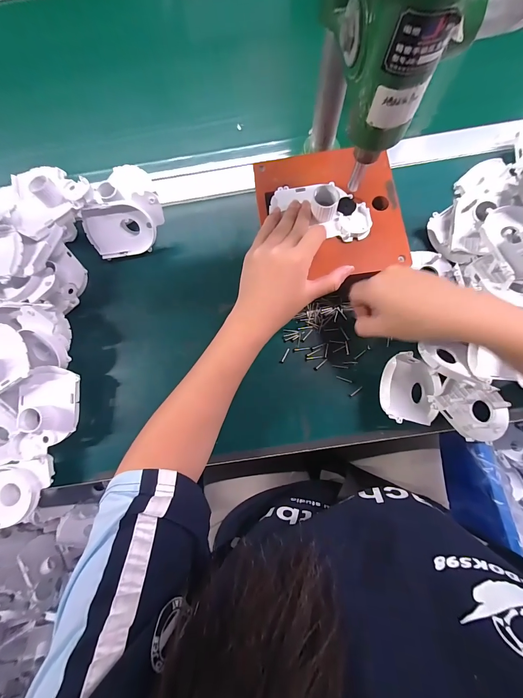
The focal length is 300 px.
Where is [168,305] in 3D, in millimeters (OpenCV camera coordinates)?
(-122, -57, 392)

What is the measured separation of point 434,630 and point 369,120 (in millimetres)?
323

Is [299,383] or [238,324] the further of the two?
[299,383]

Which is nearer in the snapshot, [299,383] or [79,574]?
[79,574]

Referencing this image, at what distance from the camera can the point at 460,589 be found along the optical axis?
18.5 centimetres

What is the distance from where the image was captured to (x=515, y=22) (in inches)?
7.17

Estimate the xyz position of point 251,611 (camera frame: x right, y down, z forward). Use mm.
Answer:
(-7, 169, 192)

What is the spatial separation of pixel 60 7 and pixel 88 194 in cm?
164.4

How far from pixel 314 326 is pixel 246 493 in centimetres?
31.9

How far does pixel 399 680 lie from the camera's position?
16.2 cm

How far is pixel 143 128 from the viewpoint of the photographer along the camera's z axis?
1.65 metres

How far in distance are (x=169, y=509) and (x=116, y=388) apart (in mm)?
175

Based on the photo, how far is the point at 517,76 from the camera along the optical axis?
742mm

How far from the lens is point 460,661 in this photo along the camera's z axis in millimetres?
160

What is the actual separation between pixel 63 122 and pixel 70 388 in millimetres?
1885

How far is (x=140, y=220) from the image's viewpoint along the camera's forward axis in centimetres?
37.7

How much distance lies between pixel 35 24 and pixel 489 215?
1943mm

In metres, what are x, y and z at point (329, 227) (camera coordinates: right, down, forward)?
(0.072, -0.130, 0.318)

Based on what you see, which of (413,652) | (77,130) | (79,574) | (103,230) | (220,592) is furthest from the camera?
(77,130)

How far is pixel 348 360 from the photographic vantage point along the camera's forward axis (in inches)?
14.27

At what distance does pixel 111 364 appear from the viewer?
37.8 centimetres

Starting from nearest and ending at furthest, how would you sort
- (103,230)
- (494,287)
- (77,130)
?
(494,287) → (103,230) → (77,130)

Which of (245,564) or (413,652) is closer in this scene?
(413,652)
